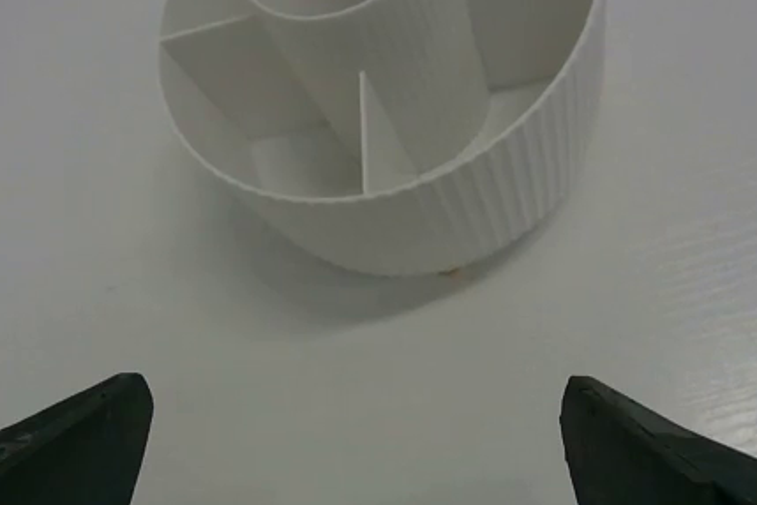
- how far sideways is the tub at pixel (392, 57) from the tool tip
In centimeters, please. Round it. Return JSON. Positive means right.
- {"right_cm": 1}
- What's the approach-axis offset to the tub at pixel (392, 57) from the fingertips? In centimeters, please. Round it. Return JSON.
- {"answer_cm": 12}
